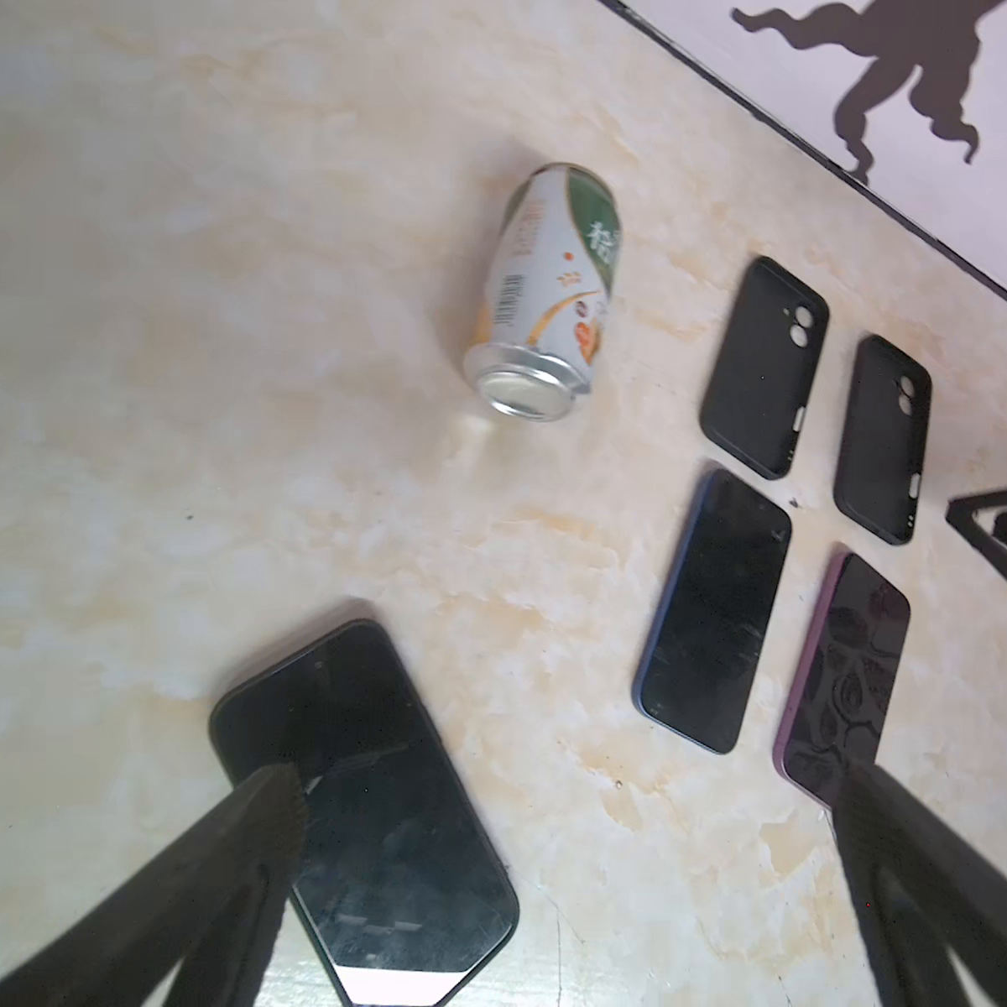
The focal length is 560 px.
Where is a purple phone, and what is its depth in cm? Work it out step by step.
Location: (838, 701)
Endpoints: (811, 795), (877, 572)
Size in the image = sqrt((877 - 811)**2 + (795 - 572)**2) = 233 px
True size ~ 14.5 cm
Distance from the camera = focal length * true size / size in the image = 560 * 14.5 / 233 = 34.8 cm
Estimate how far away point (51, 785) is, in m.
0.204
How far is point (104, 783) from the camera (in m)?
0.210
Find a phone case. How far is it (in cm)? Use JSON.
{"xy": [878, 459], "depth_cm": 42.6}
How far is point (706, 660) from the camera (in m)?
0.321
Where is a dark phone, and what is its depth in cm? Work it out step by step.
Location: (699, 665)
Endpoints: (678, 733), (754, 489)
Size in the image = sqrt((754 - 678)**2 + (733 - 489)**2) = 256 px
True size ~ 14.5 cm
Distance from the camera = focal length * true size / size in the image = 560 * 14.5 / 256 = 31.7 cm
